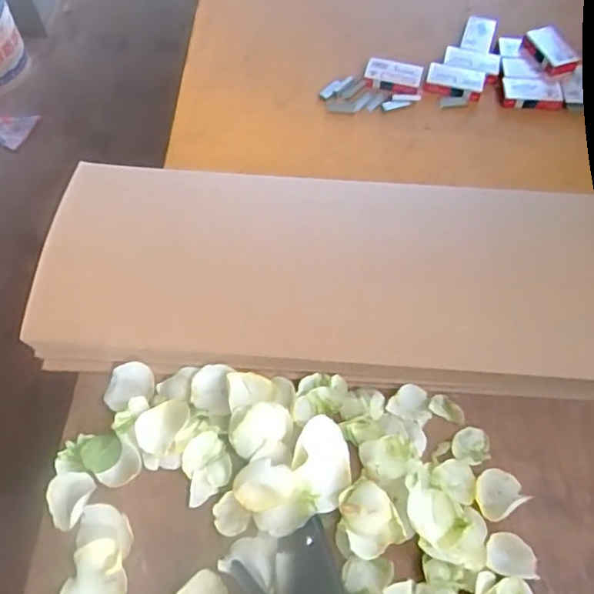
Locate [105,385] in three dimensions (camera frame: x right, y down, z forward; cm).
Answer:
(-17.8, 8.2, 55.1)

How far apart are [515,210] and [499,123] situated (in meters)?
0.19

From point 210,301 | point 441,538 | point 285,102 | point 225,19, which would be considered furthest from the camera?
point 225,19

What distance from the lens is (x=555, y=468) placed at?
51.5cm

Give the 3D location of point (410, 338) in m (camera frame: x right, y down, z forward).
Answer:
(0.100, 0.037, 0.522)

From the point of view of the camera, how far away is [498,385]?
538 mm

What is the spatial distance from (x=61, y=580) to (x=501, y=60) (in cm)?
76.3

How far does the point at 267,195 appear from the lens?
0.60 m

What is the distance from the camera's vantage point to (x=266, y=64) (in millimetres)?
766

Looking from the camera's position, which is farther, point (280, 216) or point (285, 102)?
point (285, 102)

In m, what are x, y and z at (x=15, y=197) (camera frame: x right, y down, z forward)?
(-0.735, -0.260, 1.548)

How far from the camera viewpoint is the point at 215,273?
0.56 metres

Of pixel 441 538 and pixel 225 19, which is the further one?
pixel 225 19

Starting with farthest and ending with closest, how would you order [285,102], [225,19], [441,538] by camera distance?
[225,19]
[285,102]
[441,538]

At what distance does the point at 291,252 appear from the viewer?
568 millimetres

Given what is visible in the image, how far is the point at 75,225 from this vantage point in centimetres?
57.8

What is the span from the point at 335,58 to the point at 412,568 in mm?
605

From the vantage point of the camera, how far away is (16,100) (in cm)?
172.1

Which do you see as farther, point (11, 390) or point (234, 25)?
point (11, 390)

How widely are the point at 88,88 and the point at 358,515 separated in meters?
1.67

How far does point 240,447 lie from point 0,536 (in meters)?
0.98

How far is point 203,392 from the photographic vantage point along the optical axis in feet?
1.77

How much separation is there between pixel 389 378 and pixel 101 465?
26.3cm
